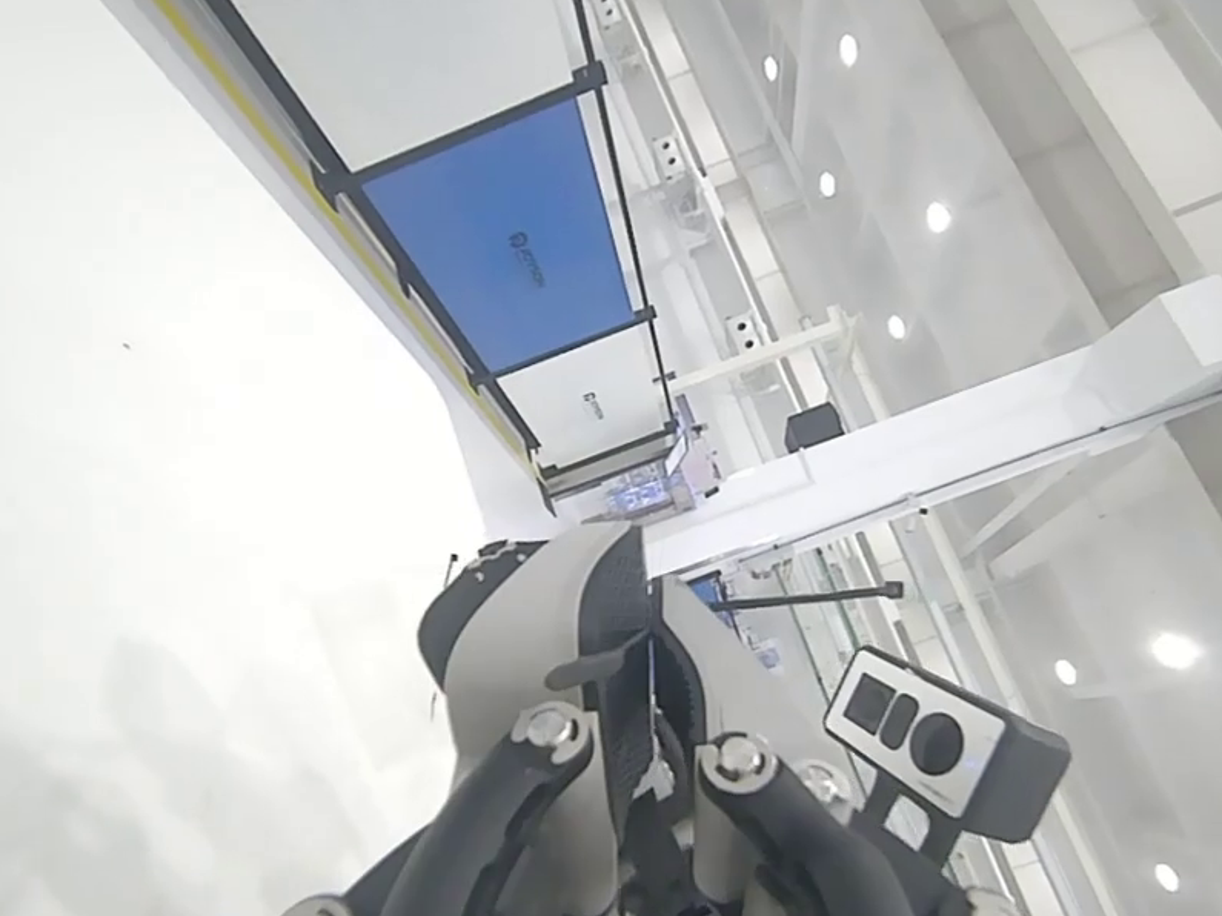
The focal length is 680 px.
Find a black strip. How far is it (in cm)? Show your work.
Position in the image: (586, 77)
Edge pixels: (368, 181), (605, 71)
Span in the image = sqrt((605 - 368)^2 + (181 - 71)^2) = 261 px
Physical span: about 69.5 cm
Distance from the camera = focal length * physical span / span in the image = 680 * 69.5 / 261 = 181.1 cm
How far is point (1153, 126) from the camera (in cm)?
304.6
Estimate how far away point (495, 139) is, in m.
1.84
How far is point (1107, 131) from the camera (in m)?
3.09
